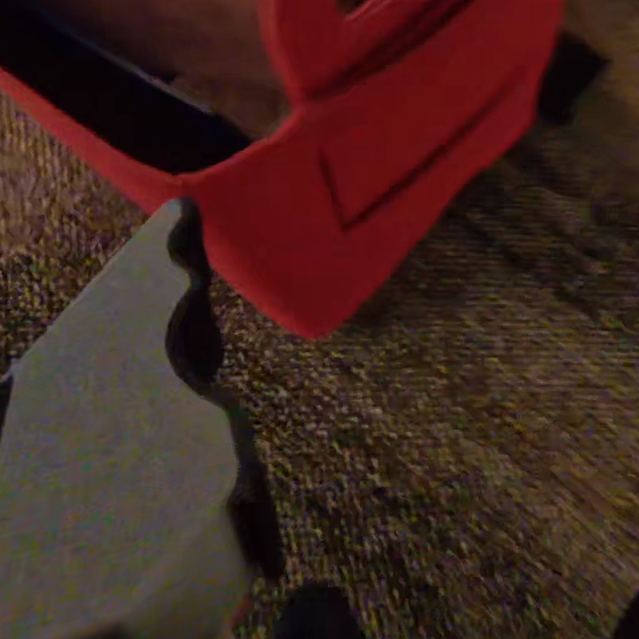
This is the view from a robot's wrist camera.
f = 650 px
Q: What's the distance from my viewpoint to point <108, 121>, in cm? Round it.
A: Around 60 centimeters.
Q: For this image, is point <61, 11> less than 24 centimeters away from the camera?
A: No.
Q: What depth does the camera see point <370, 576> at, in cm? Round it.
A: Around 50 centimeters.
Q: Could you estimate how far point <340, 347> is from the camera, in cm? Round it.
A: Around 55 centimeters.
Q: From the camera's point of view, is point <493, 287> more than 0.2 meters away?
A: Yes.
